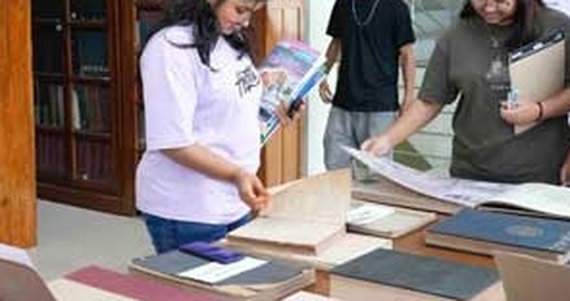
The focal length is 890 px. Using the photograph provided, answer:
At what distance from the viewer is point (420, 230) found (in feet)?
6.48

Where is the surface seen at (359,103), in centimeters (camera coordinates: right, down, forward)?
(38, -24, 463)

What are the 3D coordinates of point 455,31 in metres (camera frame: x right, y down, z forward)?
(0.49, -0.34, 2.62)

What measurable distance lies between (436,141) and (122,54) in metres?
2.65

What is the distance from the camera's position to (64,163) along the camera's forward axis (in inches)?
232

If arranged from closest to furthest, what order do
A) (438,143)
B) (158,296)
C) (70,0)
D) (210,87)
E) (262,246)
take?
(158,296)
(262,246)
(210,87)
(70,0)
(438,143)

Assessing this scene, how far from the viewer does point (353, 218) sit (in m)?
1.97

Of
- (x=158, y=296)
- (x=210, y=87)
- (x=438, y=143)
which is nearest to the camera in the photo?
(x=158, y=296)

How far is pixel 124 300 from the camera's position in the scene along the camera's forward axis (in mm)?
1426

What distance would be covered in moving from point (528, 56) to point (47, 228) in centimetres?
354

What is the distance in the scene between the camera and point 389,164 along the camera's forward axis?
7.58 feet

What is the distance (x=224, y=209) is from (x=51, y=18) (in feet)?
13.1

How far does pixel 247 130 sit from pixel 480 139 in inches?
26.4

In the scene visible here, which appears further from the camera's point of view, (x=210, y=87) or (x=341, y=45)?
(x=341, y=45)

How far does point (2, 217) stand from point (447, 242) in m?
3.43

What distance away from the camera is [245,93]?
2.29 metres

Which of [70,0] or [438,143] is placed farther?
[438,143]

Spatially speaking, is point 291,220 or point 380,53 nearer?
point 291,220

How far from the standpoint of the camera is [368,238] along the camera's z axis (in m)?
1.86

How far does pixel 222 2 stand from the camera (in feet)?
7.20

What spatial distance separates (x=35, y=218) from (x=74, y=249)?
12.5 inches

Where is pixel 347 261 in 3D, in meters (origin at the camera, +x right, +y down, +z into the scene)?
(0.11, 0.20, 1.66)

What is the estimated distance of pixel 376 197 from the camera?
223 centimetres
